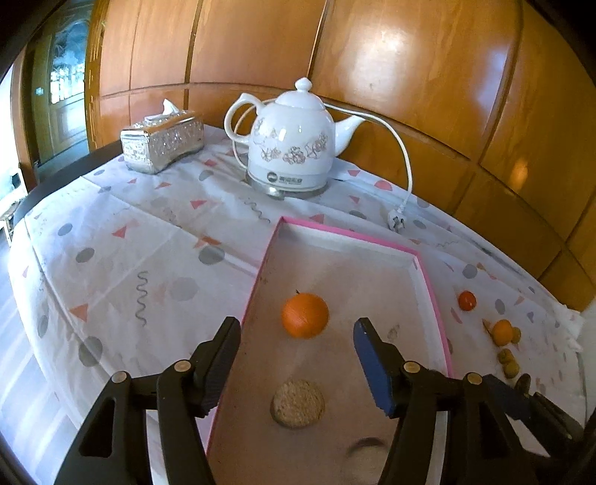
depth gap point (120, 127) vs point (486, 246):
0.256 metres
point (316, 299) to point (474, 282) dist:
0.316 metres
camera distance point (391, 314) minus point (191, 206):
-0.079 metres
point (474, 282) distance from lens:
0.303 metres
